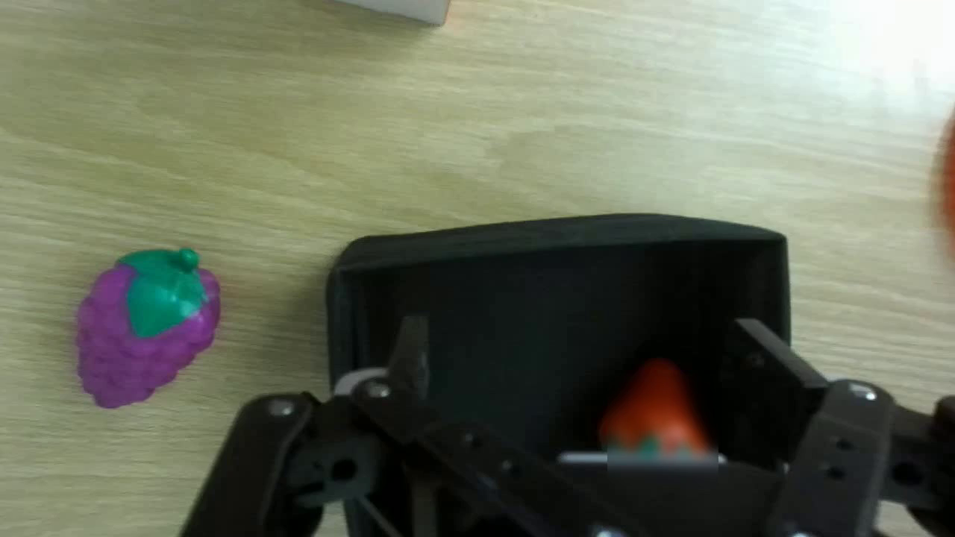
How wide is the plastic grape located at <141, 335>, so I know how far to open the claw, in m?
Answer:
The plastic grape located at <141, 335>: about 0.062 metres.
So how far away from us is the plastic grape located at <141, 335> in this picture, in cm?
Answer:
Roughly 20.3 centimetres.
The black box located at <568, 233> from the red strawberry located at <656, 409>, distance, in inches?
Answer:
I get 3.6 inches.
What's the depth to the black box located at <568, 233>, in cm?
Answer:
21.4 centimetres, roughly.
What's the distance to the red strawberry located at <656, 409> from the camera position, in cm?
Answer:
The camera is 24.2 centimetres from the red strawberry located at <656, 409>.
